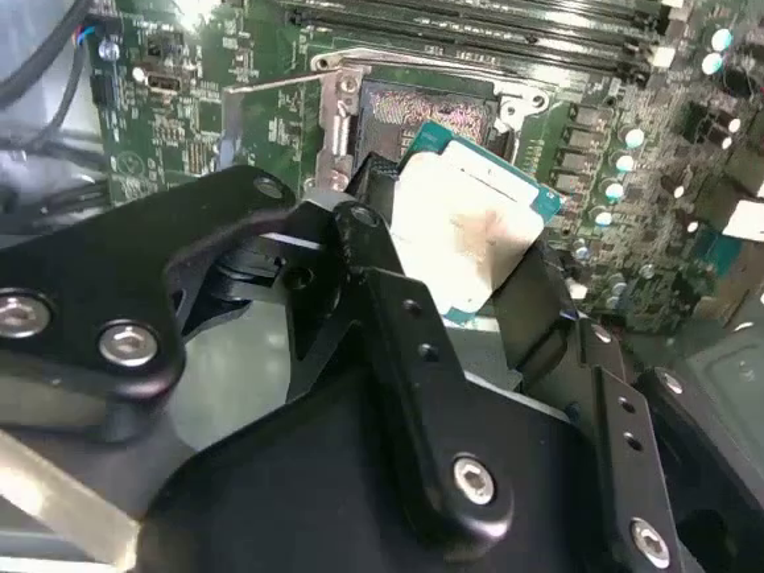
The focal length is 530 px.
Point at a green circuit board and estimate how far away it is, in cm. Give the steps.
Position in the image: (558, 52)
Edges: (103, 135), (758, 135)
Size in pixels = 758 − 103 = 655 px
Physical size ≈ 29.7 cm
Distance = focal length × physical size / size in pixels = 530 × 29.7 / 655 = 24.0 cm
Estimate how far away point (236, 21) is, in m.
0.213
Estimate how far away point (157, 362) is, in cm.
6.3
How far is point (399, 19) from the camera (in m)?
0.211
